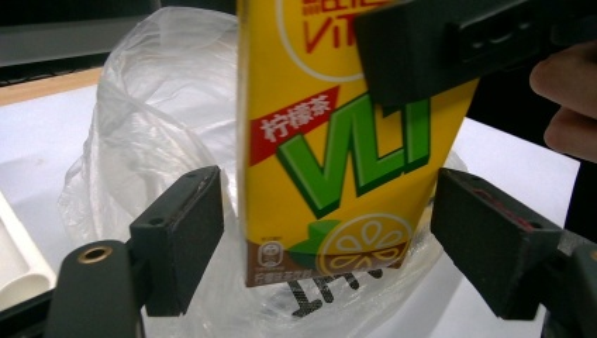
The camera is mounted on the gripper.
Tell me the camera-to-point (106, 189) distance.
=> Roughly 16.4 cm from the viewpoint.
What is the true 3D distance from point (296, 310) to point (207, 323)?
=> I get 5.7 cm.
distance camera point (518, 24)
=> Roughly 6.9 cm.
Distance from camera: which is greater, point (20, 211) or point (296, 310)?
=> Point (20, 211) is the more distant one.
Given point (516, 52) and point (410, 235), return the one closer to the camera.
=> I'd say point (516, 52).
